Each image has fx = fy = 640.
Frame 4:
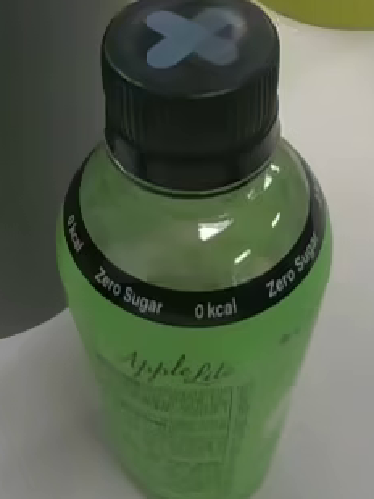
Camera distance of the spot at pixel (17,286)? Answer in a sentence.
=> Seen from the camera, the spot at pixel (17,286) lies at a depth of 27.0 cm.
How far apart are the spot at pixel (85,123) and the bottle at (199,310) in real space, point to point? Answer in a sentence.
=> Measured point to point, the spot at pixel (85,123) and the bottle at (199,310) are 12.0 cm apart.
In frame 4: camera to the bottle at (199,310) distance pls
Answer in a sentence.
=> From where the picture was taken, the bottle at (199,310) is about 12.3 cm away.
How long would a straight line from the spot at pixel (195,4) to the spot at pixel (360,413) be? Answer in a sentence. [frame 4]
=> The direct distance between the spot at pixel (195,4) and the spot at pixel (360,413) works out to 21.7 cm.
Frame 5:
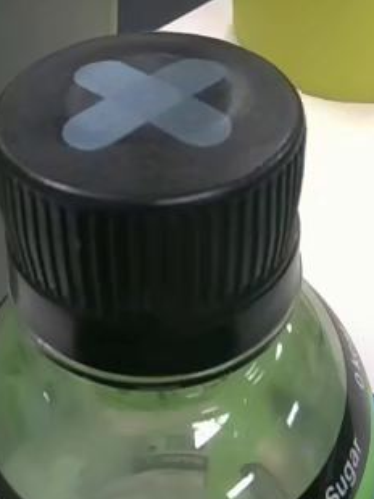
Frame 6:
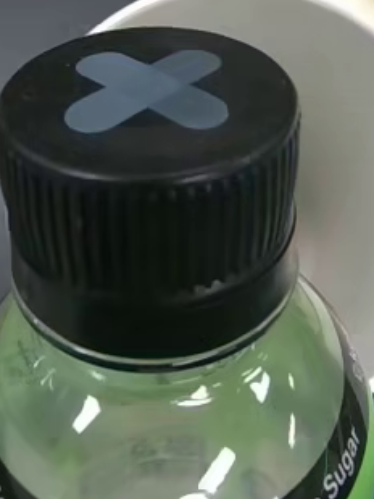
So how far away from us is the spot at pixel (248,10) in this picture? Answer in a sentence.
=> The distance between the lens and the spot at pixel (248,10) is 31.3 cm.
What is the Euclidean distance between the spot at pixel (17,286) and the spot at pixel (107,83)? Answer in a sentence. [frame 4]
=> The distance from the spot at pixel (17,286) to the spot at pixel (107,83) is 18.1 cm.
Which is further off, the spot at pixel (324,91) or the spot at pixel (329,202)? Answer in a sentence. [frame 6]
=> Given the spot at pixel (324,91) and the spot at pixel (329,202), the farther one from the lens is the spot at pixel (329,202).
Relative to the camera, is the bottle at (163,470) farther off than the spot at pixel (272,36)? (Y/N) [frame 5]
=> N.
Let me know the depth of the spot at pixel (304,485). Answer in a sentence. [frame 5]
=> The spot at pixel (304,485) appears at a camera distance of 9.7 cm.
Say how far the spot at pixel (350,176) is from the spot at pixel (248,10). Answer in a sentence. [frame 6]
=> Measured point to point, the spot at pixel (350,176) and the spot at pixel (248,10) are 13.4 cm apart.
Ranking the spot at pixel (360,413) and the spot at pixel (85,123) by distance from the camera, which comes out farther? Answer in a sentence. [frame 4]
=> Between the spot at pixel (85,123) and the spot at pixel (360,413), the one that lies farther from the camera is the spot at pixel (360,413).
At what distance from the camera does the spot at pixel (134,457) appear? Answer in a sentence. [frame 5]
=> Measured from the camera, the spot at pixel (134,457) is 9.2 cm away.
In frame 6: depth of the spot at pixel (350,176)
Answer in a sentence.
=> The scene depth at the spot at pixel (350,176) is 39.9 cm.
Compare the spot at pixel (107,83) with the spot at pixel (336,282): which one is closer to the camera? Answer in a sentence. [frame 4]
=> Of the spot at pixel (107,83) and the spot at pixel (336,282), the lower depth value goes to the spot at pixel (107,83).
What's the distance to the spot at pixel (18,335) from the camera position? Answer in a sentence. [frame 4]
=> In camera coordinates, the spot at pixel (18,335) has a depth of 30.4 cm.
